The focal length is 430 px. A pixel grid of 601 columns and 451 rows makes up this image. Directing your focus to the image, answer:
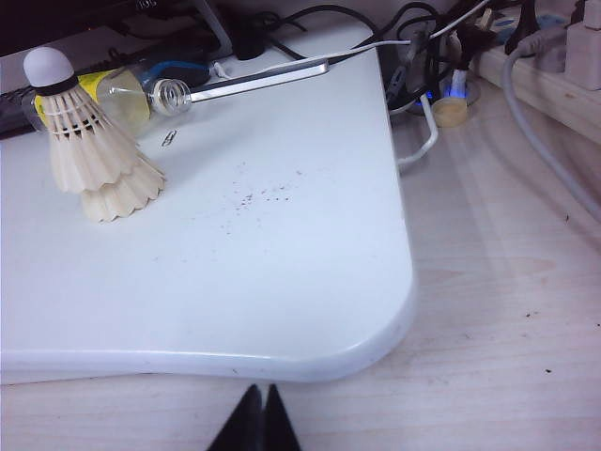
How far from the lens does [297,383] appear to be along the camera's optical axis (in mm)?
235

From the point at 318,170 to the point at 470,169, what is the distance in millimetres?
137

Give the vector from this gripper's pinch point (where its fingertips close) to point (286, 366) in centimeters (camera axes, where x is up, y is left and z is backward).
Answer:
(-2.3, -0.1, -8.6)

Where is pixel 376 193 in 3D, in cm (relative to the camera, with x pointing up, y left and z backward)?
(1.8, -4.1, -24.9)

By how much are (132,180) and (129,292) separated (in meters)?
0.095

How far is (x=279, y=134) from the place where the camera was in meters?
0.341

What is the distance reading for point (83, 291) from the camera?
9.91 inches

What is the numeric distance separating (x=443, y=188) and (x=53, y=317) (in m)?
0.278

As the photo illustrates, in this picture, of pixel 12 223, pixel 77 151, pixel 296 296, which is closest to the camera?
pixel 296 296

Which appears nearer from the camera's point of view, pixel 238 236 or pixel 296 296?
pixel 296 296

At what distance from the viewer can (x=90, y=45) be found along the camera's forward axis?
22.32 inches

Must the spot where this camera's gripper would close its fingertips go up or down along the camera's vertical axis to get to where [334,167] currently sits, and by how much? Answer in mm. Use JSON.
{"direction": "up", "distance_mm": 74}

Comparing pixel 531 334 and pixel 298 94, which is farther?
pixel 298 94

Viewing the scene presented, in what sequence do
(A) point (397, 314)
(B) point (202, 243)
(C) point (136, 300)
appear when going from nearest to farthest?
1. (A) point (397, 314)
2. (C) point (136, 300)
3. (B) point (202, 243)

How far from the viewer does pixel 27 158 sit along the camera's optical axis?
0.451 m

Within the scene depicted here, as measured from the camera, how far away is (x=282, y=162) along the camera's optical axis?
1.006 ft

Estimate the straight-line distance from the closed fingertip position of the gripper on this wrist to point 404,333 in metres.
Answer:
0.106

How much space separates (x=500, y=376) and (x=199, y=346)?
14.6 cm

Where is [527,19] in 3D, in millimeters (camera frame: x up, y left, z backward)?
(177, -191, -370)

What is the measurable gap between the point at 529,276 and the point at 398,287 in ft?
0.348

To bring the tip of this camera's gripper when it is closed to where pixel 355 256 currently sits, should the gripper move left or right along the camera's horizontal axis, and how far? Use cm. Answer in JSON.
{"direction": "right", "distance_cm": 3.4}

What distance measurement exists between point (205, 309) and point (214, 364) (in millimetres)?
31

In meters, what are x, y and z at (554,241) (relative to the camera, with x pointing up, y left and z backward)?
(-0.010, -0.154, -0.266)

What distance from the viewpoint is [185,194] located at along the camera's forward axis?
306mm

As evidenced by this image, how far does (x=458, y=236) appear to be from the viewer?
0.290 meters

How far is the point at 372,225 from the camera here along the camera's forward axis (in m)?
0.229
